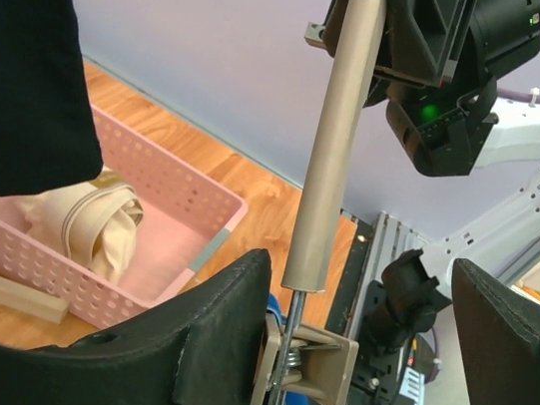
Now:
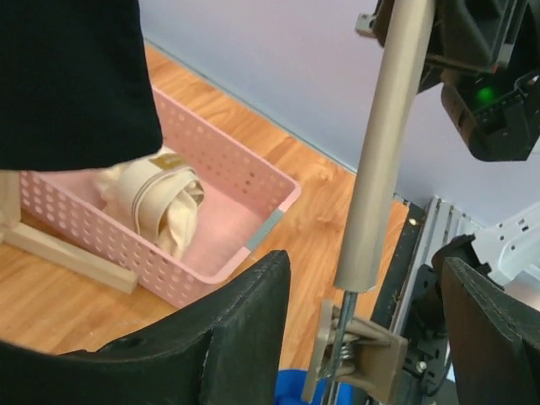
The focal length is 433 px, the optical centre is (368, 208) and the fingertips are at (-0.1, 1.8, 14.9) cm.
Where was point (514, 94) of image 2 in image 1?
[456, 112]
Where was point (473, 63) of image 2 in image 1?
[420, 76]
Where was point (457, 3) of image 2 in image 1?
[407, 12]
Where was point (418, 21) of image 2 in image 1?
[371, 23]
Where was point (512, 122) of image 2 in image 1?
[455, 138]
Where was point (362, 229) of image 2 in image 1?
[311, 226]
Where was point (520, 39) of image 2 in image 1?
[462, 58]
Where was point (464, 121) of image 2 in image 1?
[409, 137]
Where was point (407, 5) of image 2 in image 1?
[360, 7]
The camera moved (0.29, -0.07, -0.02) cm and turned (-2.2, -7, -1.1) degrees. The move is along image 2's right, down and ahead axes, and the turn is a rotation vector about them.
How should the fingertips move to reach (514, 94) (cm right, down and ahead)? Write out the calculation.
Same point in image 1: (456, 112)
Lens distortion: small
Corrected for the turn = (456, 112) rotated by (2.2, 7, 1.1) degrees = (516, 93)
Parallax in x = 516 - 514 = 2 px, too small to triangulate
Estimated depth ~ 30.9 cm
Right of the camera = (x - centre x) * depth / focal length = (514 - 368) * 30.9 / 433 = 10.4 cm
Down from the camera = (y - centre y) * depth / focal length = (94 - 208) * 30.9 / 433 = -8.1 cm
From the fingertips = (right, down, depth) - fingertips = (10.4, -8.1, 30.9) - (-0.1, 1.8, 14.9) = (10.5, -9.9, 16.0) cm
Would the fingertips close on that exact spot? no
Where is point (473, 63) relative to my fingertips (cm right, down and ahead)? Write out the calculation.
Same point in image 1: (420, 76)
Lens distortion: small
Corrected for the turn = (420, 76) rotated by (2.2, 7, 1.1) degrees = (479, 56)
Parallax in y = 56 - 63 = -7 px, too small to triangulate
Estimated depth ~ 19.8 cm
Right of the camera = (x - centre x) * depth / focal length = (473 - 368) * 19.8 / 433 = 4.8 cm
Down from the camera = (y - centre y) * depth / focal length = (63 - 208) * 19.8 / 433 = -6.6 cm
From the fingertips = (right, down, depth) - fingertips = (4.8, -6.6, 19.8) - (-0.1, 1.8, 14.9) = (4.9, -8.4, 4.9) cm
Would the fingertips close on that exact spot? no
